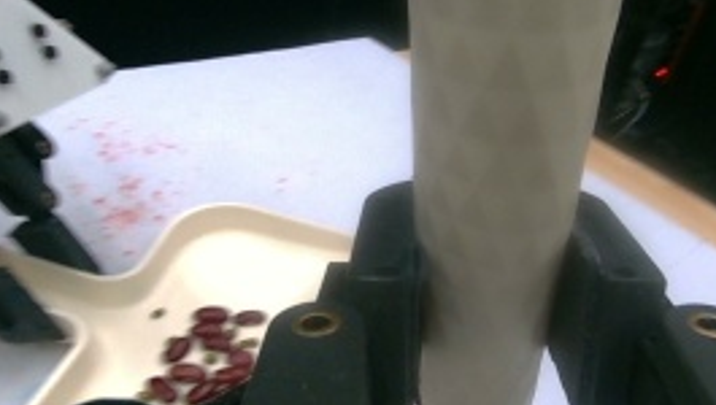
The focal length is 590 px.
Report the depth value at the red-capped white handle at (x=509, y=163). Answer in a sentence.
I'd estimate 7.1 centimetres.
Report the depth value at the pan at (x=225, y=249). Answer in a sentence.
I'd estimate 32.6 centimetres.
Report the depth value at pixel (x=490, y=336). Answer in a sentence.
I'd estimate 8.7 centimetres.
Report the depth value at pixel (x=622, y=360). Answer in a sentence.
I'd estimate 7.3 centimetres.
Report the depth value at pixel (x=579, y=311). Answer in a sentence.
I'd estimate 7.7 centimetres.
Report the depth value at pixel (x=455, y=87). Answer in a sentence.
I'd estimate 6.8 centimetres.
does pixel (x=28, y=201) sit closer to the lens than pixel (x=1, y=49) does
nope
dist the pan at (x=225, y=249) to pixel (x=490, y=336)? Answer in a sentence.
My estimate is 25.6 centimetres.
